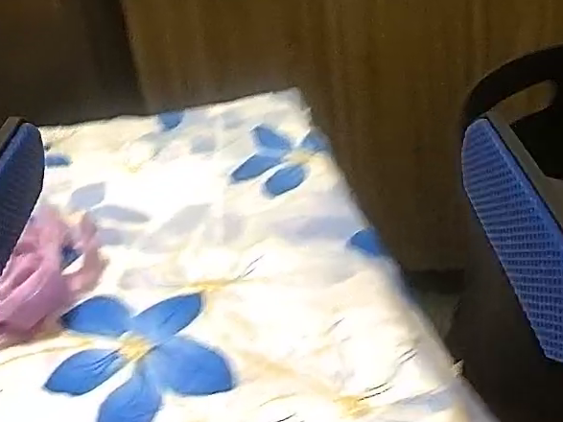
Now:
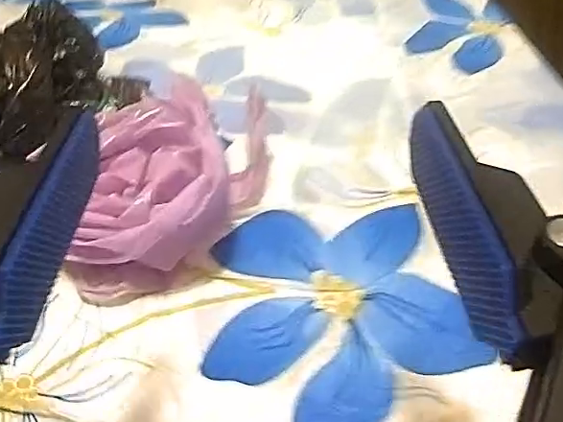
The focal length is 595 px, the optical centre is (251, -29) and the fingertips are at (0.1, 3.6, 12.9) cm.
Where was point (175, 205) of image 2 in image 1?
[22, 288]
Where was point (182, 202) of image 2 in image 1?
[26, 287]
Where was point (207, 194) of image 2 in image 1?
[41, 283]
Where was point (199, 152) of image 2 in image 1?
[40, 257]
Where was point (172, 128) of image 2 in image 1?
[26, 242]
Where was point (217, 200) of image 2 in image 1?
[53, 288]
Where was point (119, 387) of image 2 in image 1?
out of view
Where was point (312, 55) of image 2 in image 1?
[157, 186]
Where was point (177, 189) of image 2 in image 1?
[24, 279]
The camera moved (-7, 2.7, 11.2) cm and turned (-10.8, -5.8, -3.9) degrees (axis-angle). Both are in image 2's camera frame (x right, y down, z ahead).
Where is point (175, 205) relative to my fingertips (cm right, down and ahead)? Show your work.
In image 1: (22, 288)
Lens distortion: too large to triangulate
Estimated depth ≈ 17.0 cm
Right of the camera ≈ -2.3 cm
Down from the camera ≈ 7.1 cm
Offset = (right, down, depth) − fingertips = (-2.3, 7.1, 17.0) − (0.1, 3.6, 12.9) = (-2.4, 3.5, 4.1) cm
Between the fingers? no
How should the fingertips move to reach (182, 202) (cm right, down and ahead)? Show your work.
In image 1: (26, 287)
Lens distortion: too large to triangulate
Estimated depth ≈ 17.0 cm
Right of the camera ≈ -2.1 cm
Down from the camera ≈ 7.0 cm
Offset = (right, down, depth) − fingertips = (-2.1, 7.0, 17.0) − (0.1, 3.6, 12.9) = (-2.2, 3.4, 4.1) cm
Between the fingers? no
